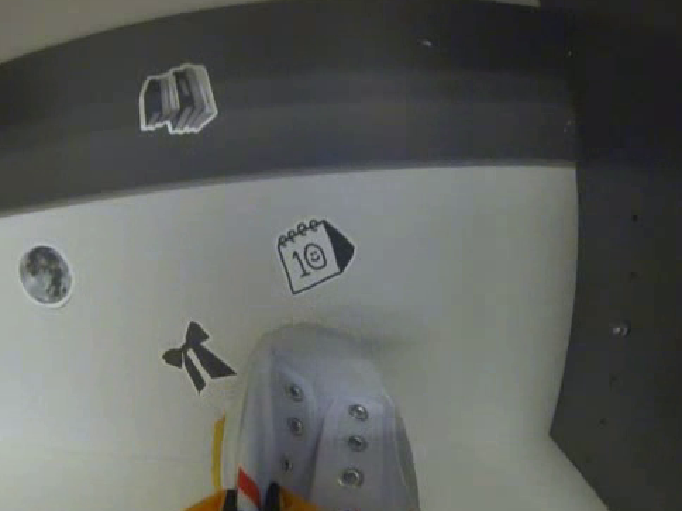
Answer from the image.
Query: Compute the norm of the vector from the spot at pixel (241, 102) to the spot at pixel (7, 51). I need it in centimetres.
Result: 17.2 cm
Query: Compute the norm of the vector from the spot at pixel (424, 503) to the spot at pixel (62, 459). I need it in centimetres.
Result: 25.3 cm
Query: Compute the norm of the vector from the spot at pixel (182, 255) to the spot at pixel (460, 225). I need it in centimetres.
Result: 15.7 cm
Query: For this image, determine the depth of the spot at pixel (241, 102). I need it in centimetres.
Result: 23.0 cm
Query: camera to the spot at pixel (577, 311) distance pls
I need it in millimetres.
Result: 259 mm
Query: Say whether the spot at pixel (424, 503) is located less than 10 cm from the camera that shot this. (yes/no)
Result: No
